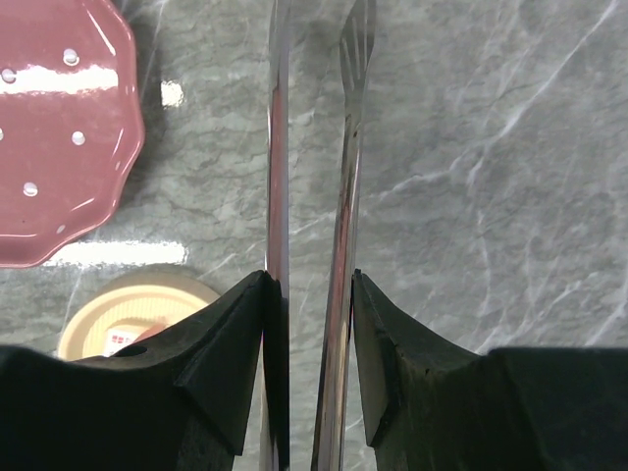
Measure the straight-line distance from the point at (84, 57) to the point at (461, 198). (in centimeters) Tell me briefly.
Between the point at (84, 57) and the point at (461, 198), the distance is 24.6 centimeters.
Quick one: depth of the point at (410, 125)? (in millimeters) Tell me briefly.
Along the camera's viewing axis, the point at (410, 125) is 252 millimeters out.
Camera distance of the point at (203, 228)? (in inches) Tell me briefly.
The z-distance from the camera to the point at (203, 228) is 9.9 inches.
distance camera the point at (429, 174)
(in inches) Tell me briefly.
The point at (429, 174) appears at a camera distance of 10.3 inches.
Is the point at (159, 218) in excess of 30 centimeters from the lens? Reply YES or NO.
NO
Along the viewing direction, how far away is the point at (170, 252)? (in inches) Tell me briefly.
The camera sees the point at (170, 252) at a depth of 9.9 inches.
